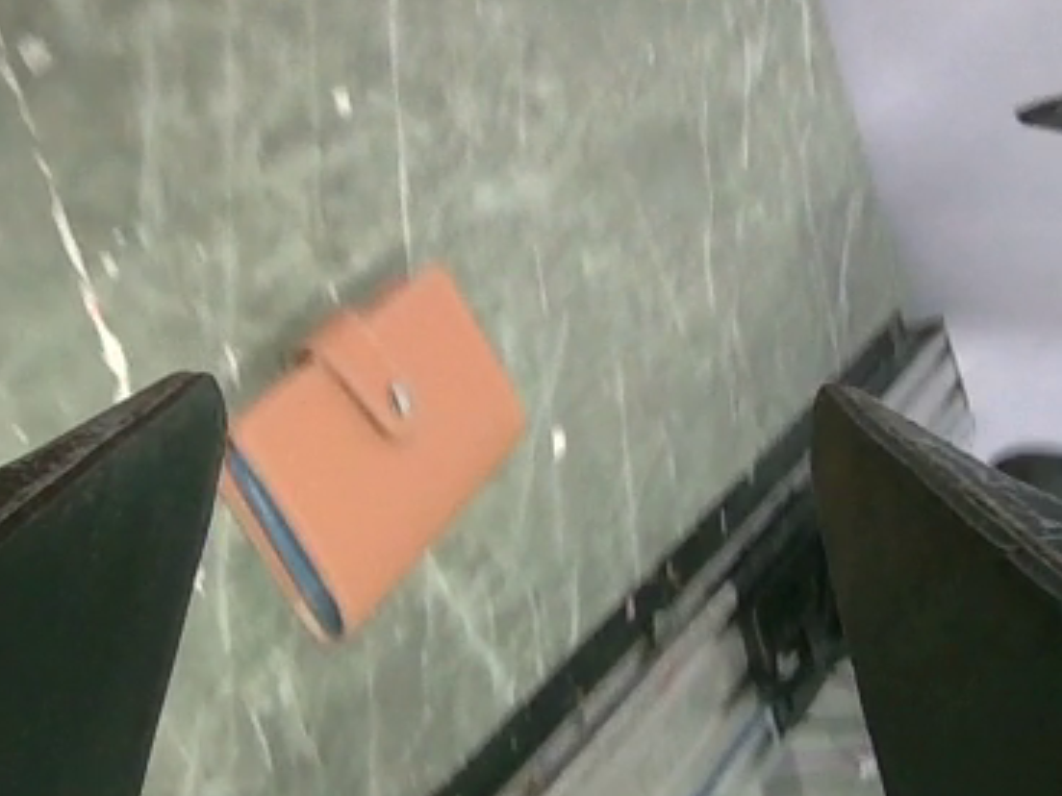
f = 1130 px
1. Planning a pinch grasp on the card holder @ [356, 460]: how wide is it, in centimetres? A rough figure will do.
11 centimetres
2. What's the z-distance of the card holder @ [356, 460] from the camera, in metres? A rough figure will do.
0.34 metres
